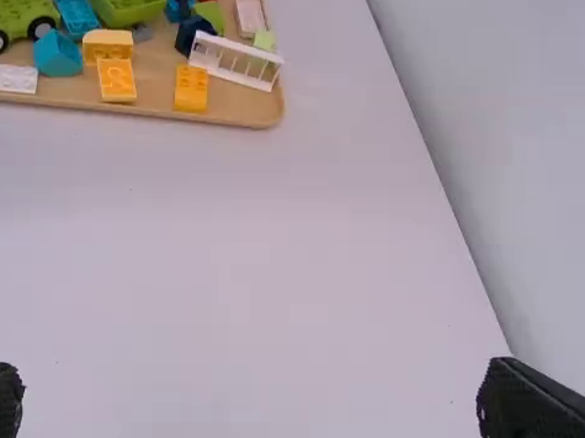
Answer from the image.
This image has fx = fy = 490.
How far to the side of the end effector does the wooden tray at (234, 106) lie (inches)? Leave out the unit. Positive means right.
-0.8

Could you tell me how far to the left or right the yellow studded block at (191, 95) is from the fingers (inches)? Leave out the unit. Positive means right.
-2.4

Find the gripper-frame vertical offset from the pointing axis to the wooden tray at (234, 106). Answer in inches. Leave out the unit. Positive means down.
2.0

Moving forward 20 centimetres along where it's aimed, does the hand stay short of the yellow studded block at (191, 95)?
yes

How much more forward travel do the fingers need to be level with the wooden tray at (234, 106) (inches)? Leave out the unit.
17.3

